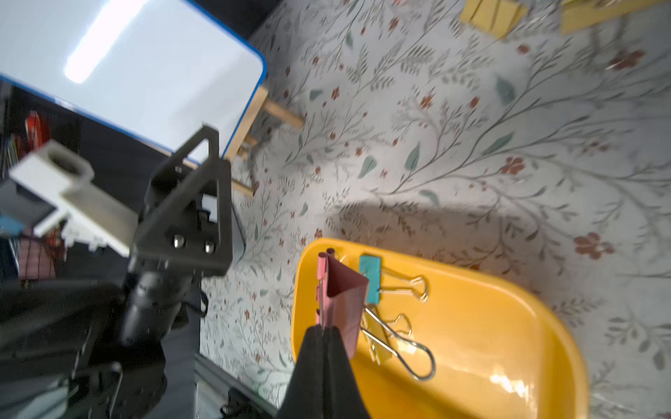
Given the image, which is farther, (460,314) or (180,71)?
(180,71)

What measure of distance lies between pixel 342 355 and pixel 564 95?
25.2 centimetres

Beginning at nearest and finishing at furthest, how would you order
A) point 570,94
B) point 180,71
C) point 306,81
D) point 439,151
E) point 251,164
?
point 570,94 < point 439,151 < point 180,71 < point 306,81 < point 251,164

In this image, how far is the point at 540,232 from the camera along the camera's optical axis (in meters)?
0.193

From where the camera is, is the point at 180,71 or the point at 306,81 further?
the point at 306,81

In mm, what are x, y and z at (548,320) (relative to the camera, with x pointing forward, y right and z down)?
(140, 133, 64)

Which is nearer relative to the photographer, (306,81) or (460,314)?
(460,314)

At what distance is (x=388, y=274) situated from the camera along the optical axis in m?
0.275

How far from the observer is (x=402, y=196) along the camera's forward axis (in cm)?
27.5

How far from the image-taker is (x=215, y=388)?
0.558 meters

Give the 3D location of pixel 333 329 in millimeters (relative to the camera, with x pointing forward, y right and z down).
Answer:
(89, 3, 44)

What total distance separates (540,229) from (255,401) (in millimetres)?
515

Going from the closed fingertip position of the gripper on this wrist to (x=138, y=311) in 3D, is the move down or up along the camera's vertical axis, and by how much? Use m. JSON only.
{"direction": "down", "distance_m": 0.040}

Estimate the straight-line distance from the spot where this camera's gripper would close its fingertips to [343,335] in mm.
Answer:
15

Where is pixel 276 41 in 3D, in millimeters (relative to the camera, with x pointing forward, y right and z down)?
(476, -98, -310)

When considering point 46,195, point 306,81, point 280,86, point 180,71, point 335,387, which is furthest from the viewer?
point 280,86

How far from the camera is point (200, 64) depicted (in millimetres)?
315

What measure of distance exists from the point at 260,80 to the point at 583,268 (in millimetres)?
390

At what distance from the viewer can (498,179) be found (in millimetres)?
214

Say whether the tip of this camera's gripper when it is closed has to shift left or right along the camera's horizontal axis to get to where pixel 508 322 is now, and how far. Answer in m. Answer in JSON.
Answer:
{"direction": "right", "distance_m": 0.156}

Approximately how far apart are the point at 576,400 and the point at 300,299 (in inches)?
9.25

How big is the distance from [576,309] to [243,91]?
0.418m

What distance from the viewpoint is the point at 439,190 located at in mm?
248

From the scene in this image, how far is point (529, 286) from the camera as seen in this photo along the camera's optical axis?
0.195 m

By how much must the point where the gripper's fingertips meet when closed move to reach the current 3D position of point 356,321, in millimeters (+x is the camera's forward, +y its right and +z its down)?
(20, 15, 2)

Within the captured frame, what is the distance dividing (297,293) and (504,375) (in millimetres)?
211

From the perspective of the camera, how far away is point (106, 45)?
291 mm
